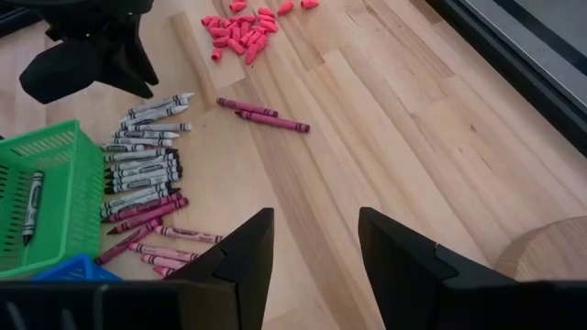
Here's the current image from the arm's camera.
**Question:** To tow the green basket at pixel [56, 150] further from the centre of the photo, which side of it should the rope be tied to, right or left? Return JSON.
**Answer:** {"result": "left"}

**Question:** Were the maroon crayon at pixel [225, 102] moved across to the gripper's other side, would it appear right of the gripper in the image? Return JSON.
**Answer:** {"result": "yes"}

